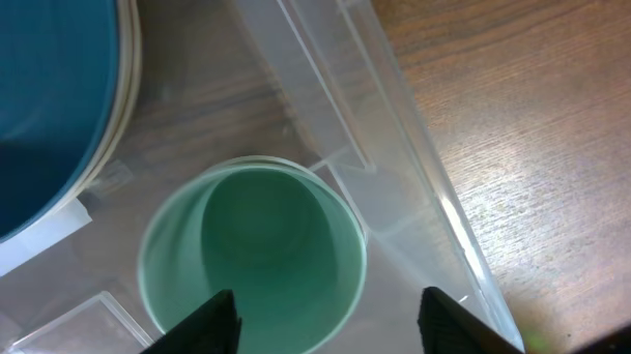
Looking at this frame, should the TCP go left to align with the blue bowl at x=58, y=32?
yes
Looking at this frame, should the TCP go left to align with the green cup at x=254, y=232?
yes
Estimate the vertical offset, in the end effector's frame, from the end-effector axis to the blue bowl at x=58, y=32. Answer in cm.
In the tool frame, the vertical correction needed to align with the blue bowl at x=58, y=32 is 6.8 cm up.
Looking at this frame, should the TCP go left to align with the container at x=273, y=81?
yes
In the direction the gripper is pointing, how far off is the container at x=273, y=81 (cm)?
Something like 15.3 cm.
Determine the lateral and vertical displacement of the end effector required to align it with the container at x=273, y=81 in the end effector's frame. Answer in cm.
The in-plane displacement from the gripper axis to the container at x=273, y=81 amounts to 3.8 cm to the left and 3.8 cm up.
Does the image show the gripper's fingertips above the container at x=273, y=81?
No.
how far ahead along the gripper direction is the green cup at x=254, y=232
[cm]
11.3 cm or so.
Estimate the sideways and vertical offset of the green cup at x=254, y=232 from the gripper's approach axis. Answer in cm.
The gripper should go 5.1 cm to the left and 5.1 cm down.
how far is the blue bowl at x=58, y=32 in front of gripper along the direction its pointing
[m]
Close to 0.124 m.
